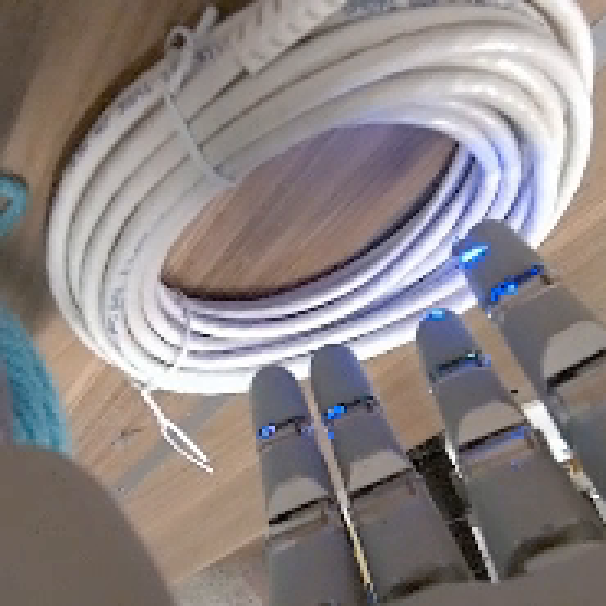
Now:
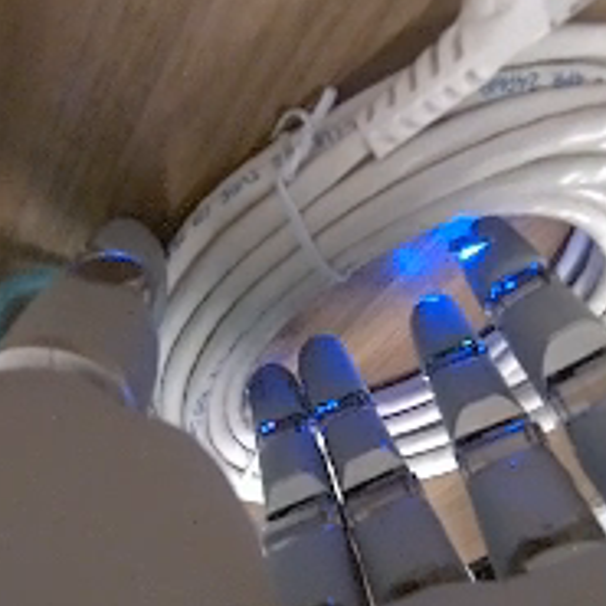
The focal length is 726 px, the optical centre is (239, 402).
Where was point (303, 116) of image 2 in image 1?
[185, 33]
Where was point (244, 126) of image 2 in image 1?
[135, 40]
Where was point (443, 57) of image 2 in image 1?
out of view
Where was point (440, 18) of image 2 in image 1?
out of view
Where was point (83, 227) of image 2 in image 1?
out of view
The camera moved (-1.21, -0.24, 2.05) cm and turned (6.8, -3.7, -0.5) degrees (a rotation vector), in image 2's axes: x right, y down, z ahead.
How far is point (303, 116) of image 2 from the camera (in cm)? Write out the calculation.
Match in image 1: (185, 33)
Lens distortion: small, but non-square pixels can throw off triangulation
Depth by eye ≈ 13.1 cm
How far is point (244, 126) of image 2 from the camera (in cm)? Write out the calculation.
Match in image 1: (135, 40)
Lens distortion: small, but non-square pixels can throw off triangulation
Depth by eye ≈ 13.5 cm
